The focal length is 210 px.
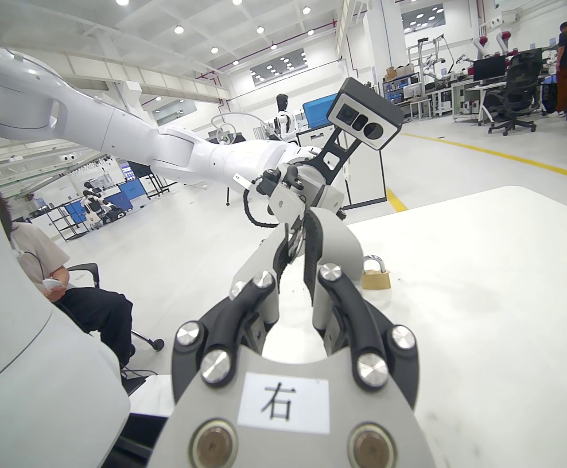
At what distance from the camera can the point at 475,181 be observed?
2.08 meters

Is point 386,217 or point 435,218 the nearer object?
point 435,218

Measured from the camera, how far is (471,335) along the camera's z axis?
232 mm

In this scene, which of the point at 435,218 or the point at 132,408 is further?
the point at 132,408

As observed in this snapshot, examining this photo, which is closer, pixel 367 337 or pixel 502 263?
pixel 367 337

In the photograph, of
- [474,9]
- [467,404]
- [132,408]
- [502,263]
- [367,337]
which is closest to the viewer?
[367,337]

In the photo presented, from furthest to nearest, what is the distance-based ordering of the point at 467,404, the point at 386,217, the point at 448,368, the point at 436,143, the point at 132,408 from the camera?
the point at 436,143 > the point at 132,408 > the point at 386,217 > the point at 448,368 > the point at 467,404

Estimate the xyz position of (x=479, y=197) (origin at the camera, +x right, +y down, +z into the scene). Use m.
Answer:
(0.427, -0.060, 0.469)

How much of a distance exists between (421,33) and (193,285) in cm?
801.7

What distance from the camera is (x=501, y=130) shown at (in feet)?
10.75

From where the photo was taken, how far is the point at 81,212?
16.351ft

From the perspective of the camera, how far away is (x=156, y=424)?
0.55m

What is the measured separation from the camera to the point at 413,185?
2.46 metres

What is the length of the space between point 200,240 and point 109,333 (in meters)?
1.84

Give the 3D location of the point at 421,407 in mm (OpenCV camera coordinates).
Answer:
(125, 176, 192)

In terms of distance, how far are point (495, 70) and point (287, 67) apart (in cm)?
487.1

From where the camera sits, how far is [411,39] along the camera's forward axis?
18.048 ft

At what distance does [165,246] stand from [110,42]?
4.54m

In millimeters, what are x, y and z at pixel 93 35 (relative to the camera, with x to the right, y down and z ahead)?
(-3921, -3727, 3623)

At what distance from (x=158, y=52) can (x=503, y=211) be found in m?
7.03

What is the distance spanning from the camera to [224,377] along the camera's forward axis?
0.183ft

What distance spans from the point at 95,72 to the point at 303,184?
20.556ft

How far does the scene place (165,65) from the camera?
5408 mm
